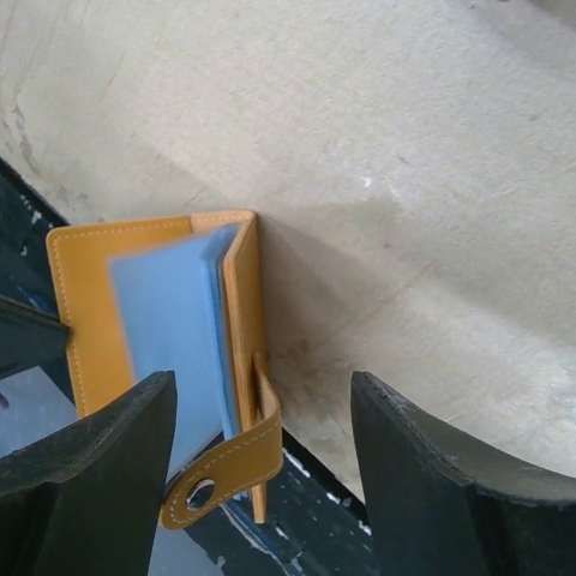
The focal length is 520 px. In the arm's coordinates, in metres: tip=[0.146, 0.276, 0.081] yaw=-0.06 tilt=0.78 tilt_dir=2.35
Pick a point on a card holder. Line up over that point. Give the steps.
Card holder: at (234, 467)
Going straight down, the gripper lands at: (374, 313)
Gap right in the image: about -0.004 m
Gap up in the image: about -0.024 m
Image right, in the arm's axes = (cos(yaw), sin(yaw)) = (cos(-0.06), sin(-0.06)) = (0.998, -0.060)
Image up, in the arm's axes = (-sin(yaw), cos(yaw)) = (0.060, 0.998)
Move = gap right * image right + gap up * image up = -0.004 * (0.998, -0.060) + (-0.024) * (0.060, 0.998) = (-0.005, -0.024) m
New position = tip + move = (0.146, 0.276) + (-0.005, -0.024) = (0.141, 0.252) m
Length of the move = sqrt((-0.005)^2 + (-0.024)^2) = 0.025 m
Lined up before the move (within 0.02 m)? 0.025 >= 0.02, so no
